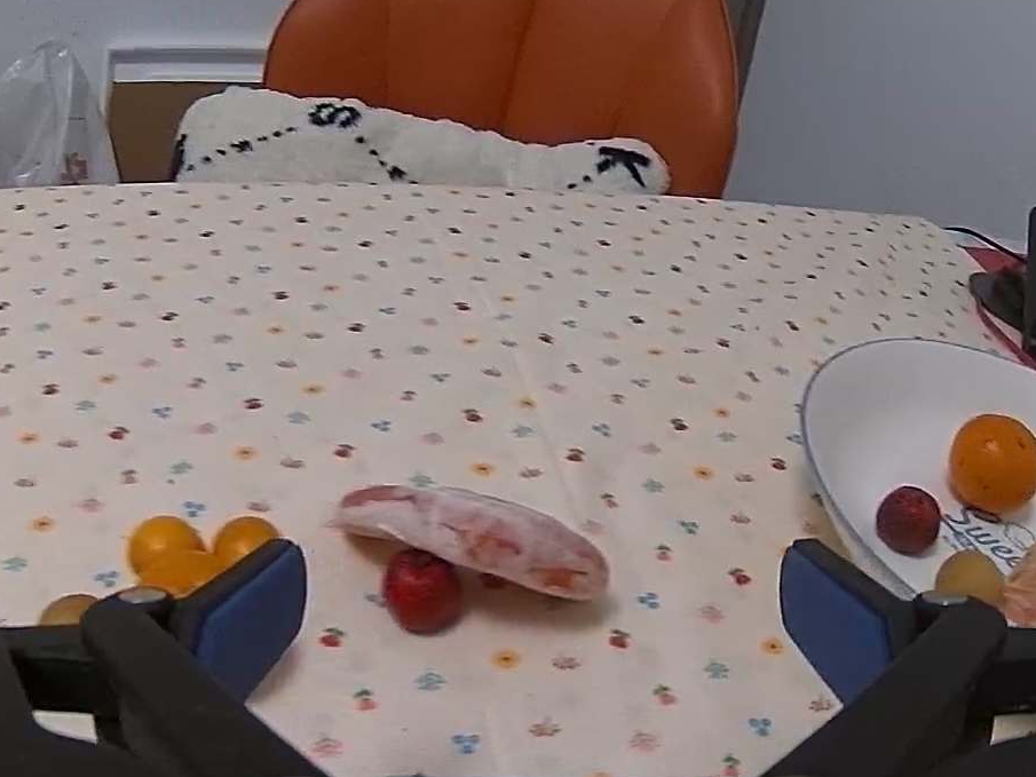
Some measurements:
- Suppose the orange chair at (511, 44) and the pink peeled pomelo segment at (471, 541) traded spots. Would the orange chair at (511, 44) then be nearer the camera than the pink peeled pomelo segment at (471, 541)?
- yes
- To make 'the pink peeled pomelo segment at (471, 541) is ___ the camera than the orange chair at (511, 44)' true, which would you put in the blank, closer to or farther from?
- closer to
